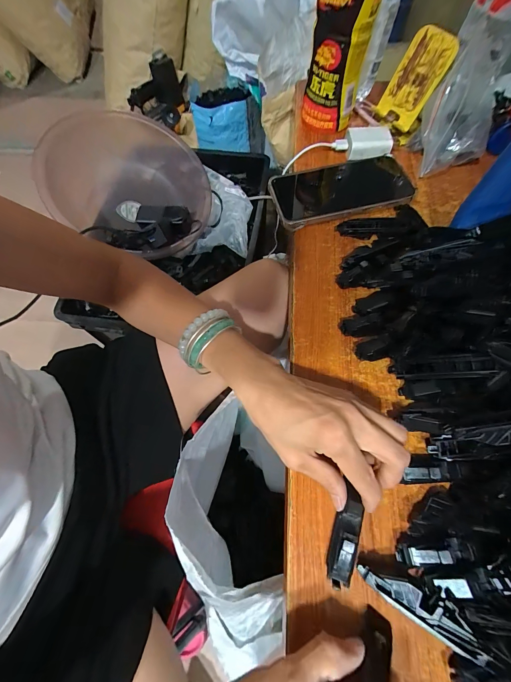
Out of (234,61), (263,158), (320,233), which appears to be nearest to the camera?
(320,233)

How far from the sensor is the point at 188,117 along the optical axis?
104.6 cm

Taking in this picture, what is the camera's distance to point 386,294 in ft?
0.925

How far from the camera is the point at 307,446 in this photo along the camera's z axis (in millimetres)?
195

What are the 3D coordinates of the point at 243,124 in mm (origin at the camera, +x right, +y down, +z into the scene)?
(-34, -613, 809)

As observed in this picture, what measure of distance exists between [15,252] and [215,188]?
0.658 metres

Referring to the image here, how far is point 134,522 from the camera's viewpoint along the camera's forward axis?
386 mm

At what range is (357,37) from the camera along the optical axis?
0.317 m

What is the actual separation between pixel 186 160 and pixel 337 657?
3.100 ft

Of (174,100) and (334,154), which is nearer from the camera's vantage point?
(334,154)

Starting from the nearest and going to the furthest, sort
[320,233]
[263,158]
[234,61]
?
[320,233]
[234,61]
[263,158]

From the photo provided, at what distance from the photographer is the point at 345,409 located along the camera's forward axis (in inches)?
7.68

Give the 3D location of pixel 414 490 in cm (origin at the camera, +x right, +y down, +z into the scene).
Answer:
(12.7, 11.9, 22.8)

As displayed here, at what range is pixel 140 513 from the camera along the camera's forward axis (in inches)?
15.44

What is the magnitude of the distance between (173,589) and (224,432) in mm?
199

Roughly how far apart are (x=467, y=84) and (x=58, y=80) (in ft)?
7.165

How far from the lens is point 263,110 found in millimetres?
500

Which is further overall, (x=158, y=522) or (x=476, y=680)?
(x=158, y=522)

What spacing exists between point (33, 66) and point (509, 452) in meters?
2.467

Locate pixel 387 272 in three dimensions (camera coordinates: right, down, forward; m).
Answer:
(0.129, -0.067, 0.280)

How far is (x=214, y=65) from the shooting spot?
3.108ft

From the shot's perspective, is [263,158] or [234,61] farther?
[263,158]

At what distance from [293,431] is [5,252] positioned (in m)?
0.247
